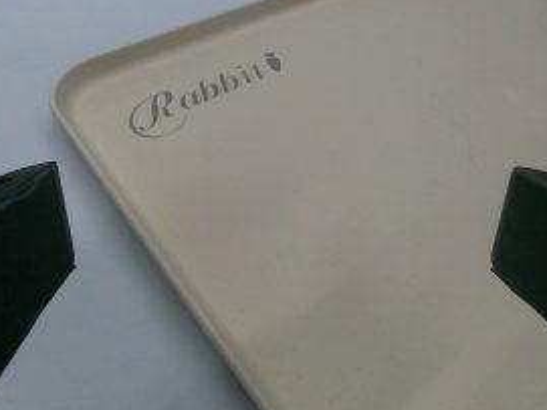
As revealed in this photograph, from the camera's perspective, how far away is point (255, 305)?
16.2 centimetres

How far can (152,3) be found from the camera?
0.994ft

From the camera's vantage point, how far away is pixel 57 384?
140 millimetres

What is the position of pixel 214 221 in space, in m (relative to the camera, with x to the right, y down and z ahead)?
(-0.025, 0.007, 0.184)

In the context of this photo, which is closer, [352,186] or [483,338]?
[483,338]

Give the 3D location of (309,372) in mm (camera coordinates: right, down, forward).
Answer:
(12, 56, 149)

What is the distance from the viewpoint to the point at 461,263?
180 mm

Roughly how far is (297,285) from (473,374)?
66mm

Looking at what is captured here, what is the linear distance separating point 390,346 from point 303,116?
12.4 centimetres

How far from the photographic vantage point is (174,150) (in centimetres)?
20.8

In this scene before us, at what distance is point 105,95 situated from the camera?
0.230 m

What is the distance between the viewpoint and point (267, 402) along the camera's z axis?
0.444ft

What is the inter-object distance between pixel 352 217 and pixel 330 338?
0.183 ft

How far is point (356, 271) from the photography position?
174 mm

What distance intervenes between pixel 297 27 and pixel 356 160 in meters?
0.122

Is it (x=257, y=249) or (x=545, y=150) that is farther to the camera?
(x=545, y=150)

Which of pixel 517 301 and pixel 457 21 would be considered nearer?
pixel 517 301

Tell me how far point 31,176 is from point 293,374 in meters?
0.106

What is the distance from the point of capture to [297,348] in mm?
153

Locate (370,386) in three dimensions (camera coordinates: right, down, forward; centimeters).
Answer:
(3.2, 6.0, 14.7)

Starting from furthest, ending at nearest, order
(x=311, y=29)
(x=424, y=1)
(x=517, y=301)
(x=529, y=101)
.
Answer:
(x=424, y=1)
(x=311, y=29)
(x=529, y=101)
(x=517, y=301)

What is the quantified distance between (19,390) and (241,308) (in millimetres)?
77

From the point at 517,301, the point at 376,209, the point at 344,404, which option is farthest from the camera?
the point at 376,209
